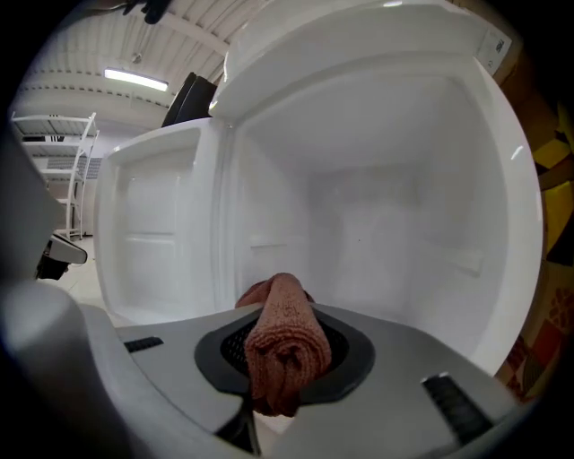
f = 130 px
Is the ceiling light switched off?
No, it's on.

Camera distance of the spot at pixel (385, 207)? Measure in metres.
0.198 metres.

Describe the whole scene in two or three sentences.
A gripper holds a rolled reddish-brown cloth in front of a large, open white container that looks empty. A white metal shelf stands in the background on the left, beneath a white ceiling with a bright light. Some yellow and brown items are partly visible along the right edge.

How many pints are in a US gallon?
Eight pints

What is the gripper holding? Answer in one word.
Towel

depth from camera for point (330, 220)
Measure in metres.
0.253 metres.

